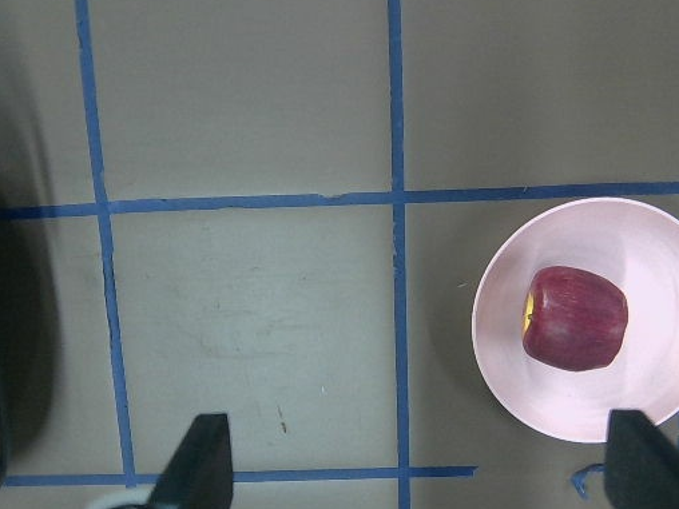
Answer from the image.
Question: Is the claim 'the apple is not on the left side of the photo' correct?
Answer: yes

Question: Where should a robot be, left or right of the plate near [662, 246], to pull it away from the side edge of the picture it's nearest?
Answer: left

